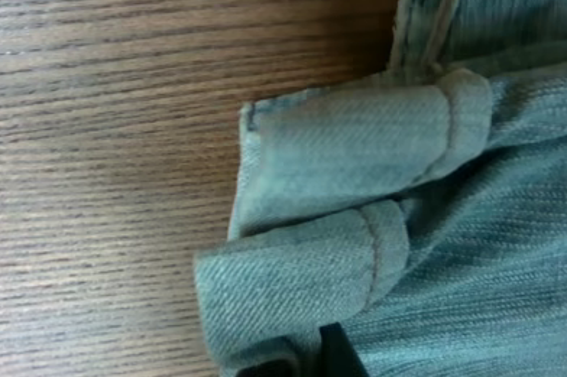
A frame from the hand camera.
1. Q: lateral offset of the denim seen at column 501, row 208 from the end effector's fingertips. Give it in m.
The left/right gap between the gripper fingers and the denim seen at column 501, row 208 measures 0.047 metres to the right.
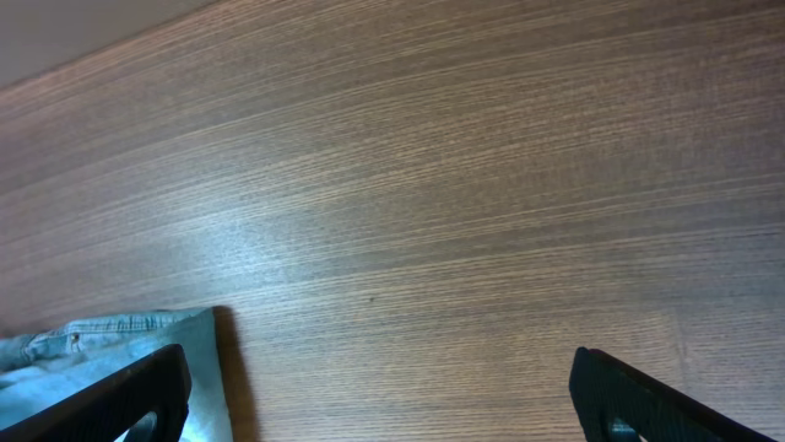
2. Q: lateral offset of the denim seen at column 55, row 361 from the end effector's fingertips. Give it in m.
The left/right gap between the gripper fingers and the denim seen at column 55, row 361 measures 0.286 metres to the left.
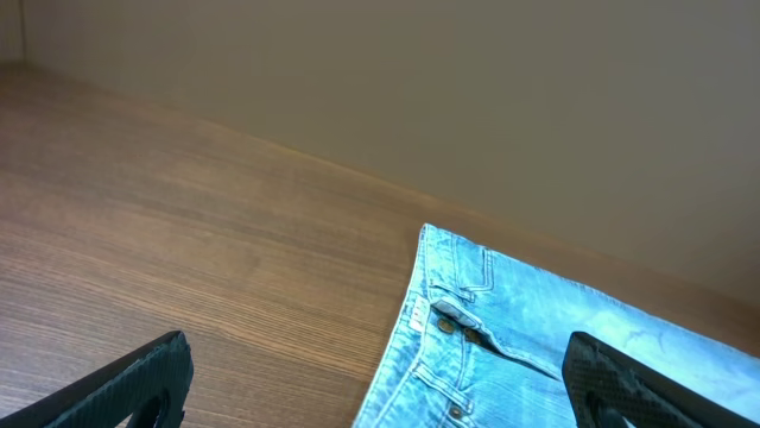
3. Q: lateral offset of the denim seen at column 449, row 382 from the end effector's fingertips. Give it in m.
The left/right gap between the gripper fingers and the denim seen at column 449, row 382 measures 0.057 metres to the right.
